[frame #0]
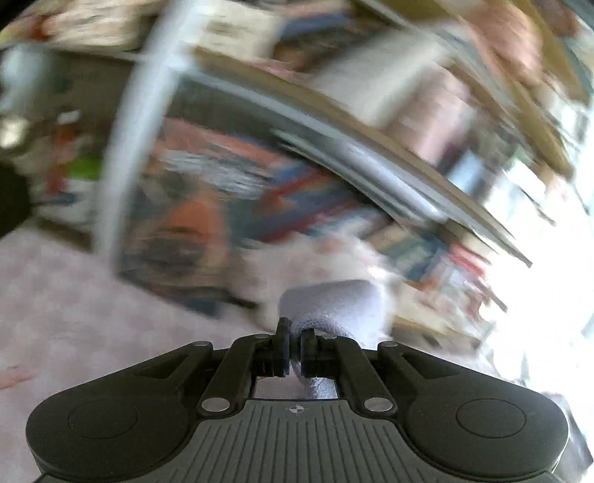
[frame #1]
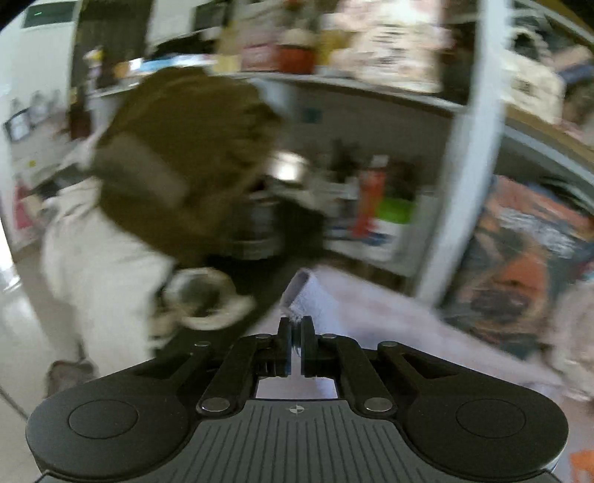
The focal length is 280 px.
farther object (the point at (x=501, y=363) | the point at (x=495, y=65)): The point at (x=501, y=363).
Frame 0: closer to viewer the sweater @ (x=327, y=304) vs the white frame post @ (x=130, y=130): The sweater.
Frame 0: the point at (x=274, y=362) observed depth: 0.095 metres.
